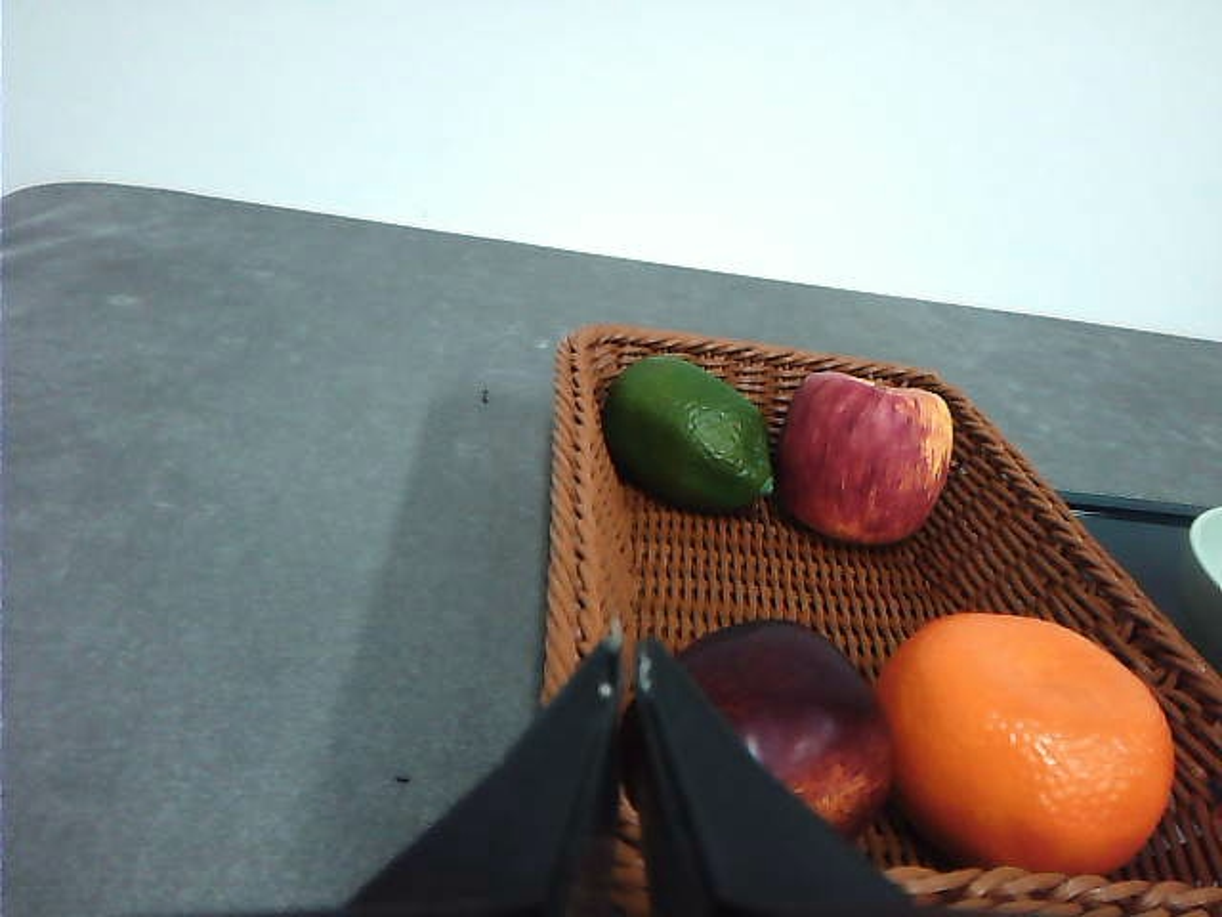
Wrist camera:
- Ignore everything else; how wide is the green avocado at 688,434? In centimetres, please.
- roughly 5.7 cm
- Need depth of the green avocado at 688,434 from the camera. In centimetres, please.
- roughly 35.7 cm
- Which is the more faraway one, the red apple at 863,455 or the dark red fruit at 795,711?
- the red apple
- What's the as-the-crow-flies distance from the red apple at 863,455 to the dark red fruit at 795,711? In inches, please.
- roughly 6.2 in
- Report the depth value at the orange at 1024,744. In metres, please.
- roughly 0.215 m
